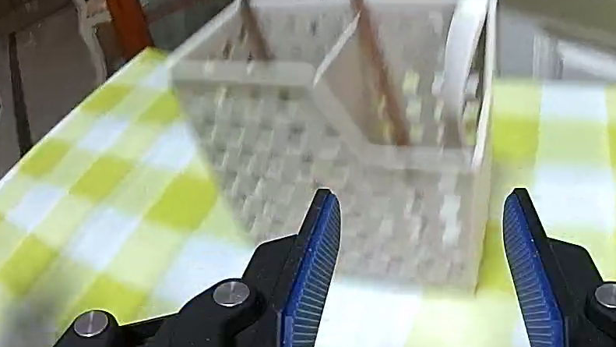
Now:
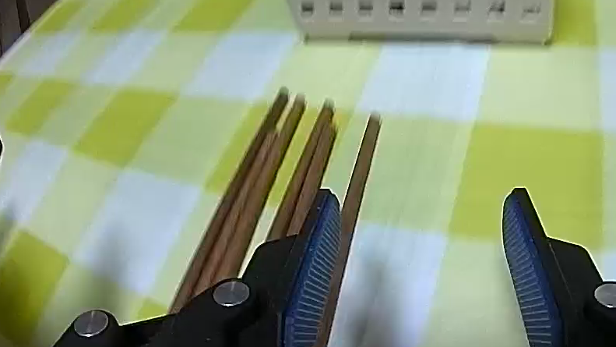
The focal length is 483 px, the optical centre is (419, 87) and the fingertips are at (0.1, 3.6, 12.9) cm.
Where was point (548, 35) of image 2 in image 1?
[474, 283]
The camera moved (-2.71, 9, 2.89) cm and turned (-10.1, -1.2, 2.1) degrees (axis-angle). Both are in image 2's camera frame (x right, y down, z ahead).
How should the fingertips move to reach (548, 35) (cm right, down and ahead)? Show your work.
In image 1: (474, 283)
Lens distortion: too large to triangulate
Estimated depth ~ 23.7 cm
Right of the camera ~ 6.5 cm
Down from the camera ~ -2.6 cm
From the fingertips = (right, down, depth) - fingertips = (6.5, -2.6, 23.7) - (0.1, 3.6, 12.9) = (6.4, -6.2, 10.8) cm
Is that point where the fingertips would close? no
